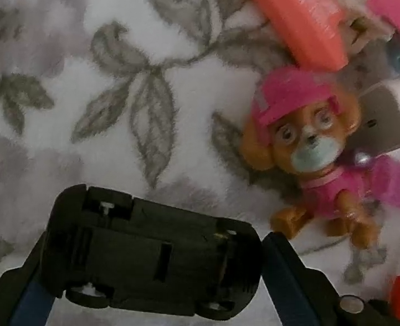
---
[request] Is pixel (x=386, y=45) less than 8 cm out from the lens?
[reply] No
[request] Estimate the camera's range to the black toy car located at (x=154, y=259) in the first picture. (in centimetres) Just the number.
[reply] 10.4
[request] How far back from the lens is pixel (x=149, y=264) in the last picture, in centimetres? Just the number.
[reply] 10.3
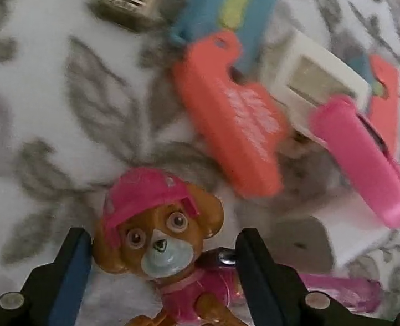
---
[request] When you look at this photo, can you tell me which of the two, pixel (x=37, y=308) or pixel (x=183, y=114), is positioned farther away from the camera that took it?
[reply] pixel (x=183, y=114)
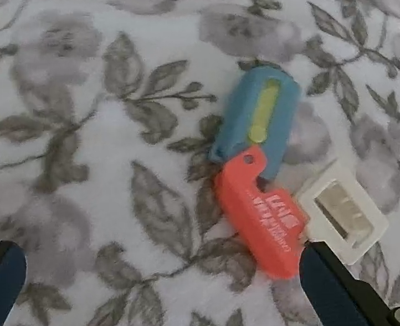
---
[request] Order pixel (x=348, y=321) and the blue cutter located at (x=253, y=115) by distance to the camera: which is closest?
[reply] pixel (x=348, y=321)
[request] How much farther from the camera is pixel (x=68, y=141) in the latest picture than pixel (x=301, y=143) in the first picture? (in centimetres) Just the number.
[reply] 7.1
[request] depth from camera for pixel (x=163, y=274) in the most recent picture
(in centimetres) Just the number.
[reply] 17.2
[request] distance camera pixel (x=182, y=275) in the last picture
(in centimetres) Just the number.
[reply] 17.3
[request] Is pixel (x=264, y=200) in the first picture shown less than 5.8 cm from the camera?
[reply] No
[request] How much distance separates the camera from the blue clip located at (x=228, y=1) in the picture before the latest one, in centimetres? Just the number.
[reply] 14.4
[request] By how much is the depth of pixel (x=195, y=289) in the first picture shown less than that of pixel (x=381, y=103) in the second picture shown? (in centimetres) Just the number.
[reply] 6.3
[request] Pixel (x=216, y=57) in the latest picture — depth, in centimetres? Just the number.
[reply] 21.5
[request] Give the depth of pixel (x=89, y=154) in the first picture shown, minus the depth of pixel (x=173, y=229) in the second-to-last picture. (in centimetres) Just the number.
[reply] 2.0
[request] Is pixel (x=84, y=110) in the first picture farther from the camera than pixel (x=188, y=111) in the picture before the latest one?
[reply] No
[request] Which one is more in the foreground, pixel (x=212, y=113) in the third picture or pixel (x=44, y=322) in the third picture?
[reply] pixel (x=44, y=322) in the third picture
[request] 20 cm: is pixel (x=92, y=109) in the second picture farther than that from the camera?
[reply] No
